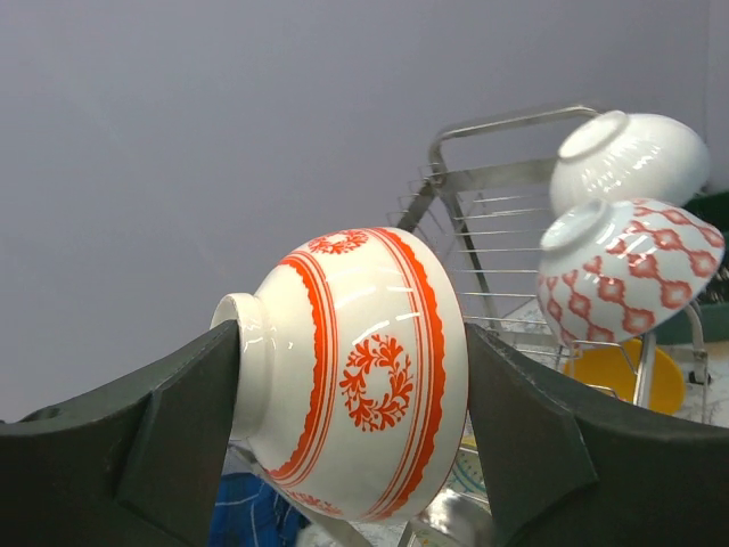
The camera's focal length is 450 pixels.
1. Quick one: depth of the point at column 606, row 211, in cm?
27.3 cm
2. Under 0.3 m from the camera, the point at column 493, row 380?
yes
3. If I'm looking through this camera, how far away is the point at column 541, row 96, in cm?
66.8 cm
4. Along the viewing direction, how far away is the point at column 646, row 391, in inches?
9.9 in
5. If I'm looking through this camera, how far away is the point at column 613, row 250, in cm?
25.7 cm
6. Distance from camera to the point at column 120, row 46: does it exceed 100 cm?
no
